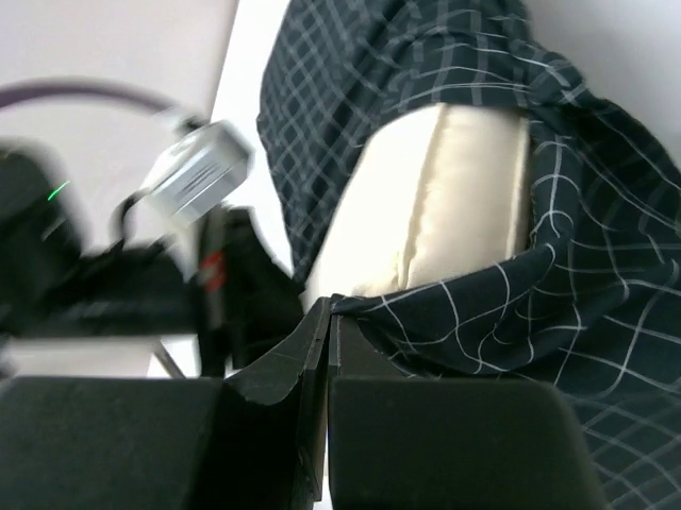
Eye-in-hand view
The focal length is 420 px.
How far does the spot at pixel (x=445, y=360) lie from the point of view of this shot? That's 0.158 m.
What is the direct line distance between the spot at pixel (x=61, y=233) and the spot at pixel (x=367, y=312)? About 0.157 m, straight-line.
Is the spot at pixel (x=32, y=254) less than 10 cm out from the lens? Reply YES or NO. NO.
